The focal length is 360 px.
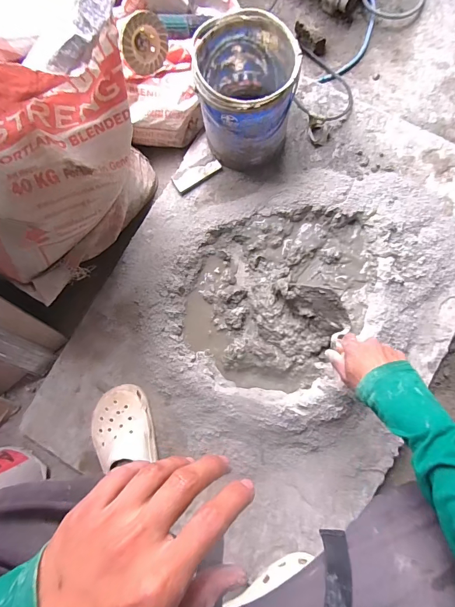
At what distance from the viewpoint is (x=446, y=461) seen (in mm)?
369

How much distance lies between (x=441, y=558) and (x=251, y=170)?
26.70 inches

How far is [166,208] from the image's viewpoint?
0.746 m

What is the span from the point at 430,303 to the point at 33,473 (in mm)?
803

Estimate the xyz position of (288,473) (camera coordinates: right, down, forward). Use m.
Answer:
(0.111, 0.310, 0.650)

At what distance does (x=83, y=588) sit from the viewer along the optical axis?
18.0 centimetres

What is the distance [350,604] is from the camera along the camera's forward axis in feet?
1.220

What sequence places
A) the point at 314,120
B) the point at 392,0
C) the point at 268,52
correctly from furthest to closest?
the point at 392,0
the point at 314,120
the point at 268,52

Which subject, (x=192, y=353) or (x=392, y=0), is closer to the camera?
(x=192, y=353)

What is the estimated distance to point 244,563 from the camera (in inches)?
24.68

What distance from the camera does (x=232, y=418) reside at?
2.079 ft

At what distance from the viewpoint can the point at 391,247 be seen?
0.673m

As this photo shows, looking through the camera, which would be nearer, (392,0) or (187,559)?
(187,559)

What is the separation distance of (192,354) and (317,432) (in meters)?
0.266

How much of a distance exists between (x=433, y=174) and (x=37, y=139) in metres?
0.715

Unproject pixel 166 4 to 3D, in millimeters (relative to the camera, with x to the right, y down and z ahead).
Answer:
(-123, -605, 721)

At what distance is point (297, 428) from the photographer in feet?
2.024

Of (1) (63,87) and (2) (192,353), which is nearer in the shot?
(1) (63,87)

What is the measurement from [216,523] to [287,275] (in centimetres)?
54.1

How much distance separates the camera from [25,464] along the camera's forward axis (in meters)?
0.650

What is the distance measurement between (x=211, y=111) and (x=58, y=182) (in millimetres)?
279

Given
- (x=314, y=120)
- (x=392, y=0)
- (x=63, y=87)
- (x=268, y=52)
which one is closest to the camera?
(x=63, y=87)

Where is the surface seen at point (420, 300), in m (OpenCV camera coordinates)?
(0.367, -0.005, 0.676)
